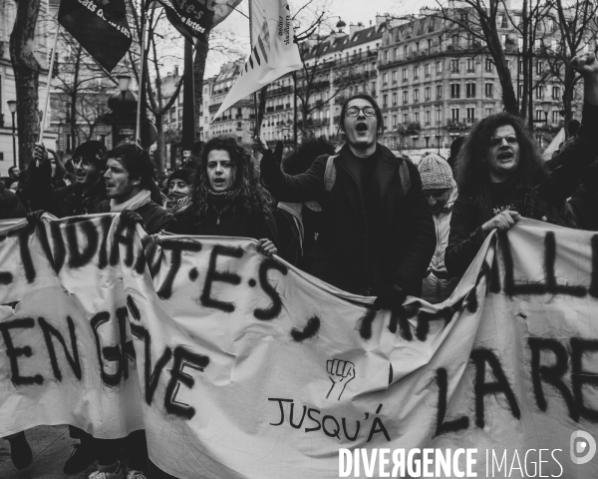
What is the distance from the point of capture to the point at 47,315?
397 cm

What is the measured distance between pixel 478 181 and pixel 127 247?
188cm

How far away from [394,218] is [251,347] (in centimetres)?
97

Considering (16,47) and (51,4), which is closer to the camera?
(51,4)

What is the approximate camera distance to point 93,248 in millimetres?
3938

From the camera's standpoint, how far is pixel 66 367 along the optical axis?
3.93 m

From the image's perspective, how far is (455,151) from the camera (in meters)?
6.18

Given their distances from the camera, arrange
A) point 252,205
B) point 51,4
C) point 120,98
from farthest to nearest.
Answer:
point 120,98
point 51,4
point 252,205

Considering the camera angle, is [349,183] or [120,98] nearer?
[349,183]

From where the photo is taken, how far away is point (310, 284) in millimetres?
3578

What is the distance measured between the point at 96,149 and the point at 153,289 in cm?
182

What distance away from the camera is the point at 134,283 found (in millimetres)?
3775

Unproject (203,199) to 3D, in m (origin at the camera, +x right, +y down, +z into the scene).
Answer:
(-0.54, -0.23, 4.11)

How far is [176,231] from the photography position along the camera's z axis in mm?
4105

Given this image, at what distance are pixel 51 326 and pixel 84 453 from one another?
752 mm

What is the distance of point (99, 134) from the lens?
5766cm

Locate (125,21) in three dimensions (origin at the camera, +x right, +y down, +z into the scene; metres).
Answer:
(-1.36, -1.70, 5.70)

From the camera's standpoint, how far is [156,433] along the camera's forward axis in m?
3.59

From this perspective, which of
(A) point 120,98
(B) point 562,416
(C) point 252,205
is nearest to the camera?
(B) point 562,416

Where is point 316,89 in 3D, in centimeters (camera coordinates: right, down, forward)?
(62, -537, 2611)

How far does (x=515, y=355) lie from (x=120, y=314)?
2.01 meters

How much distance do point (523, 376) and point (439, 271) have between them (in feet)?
3.86

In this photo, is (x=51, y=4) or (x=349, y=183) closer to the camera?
(x=349, y=183)
